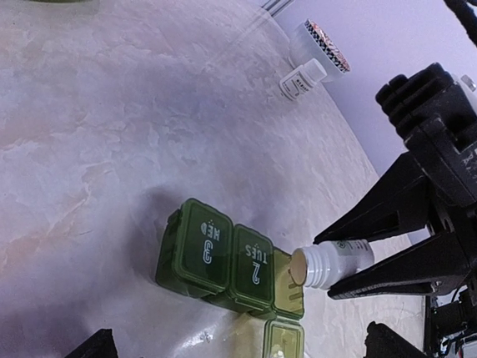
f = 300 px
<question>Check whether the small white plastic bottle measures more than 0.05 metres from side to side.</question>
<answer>no</answer>
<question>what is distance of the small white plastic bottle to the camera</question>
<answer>0.155 metres</answer>
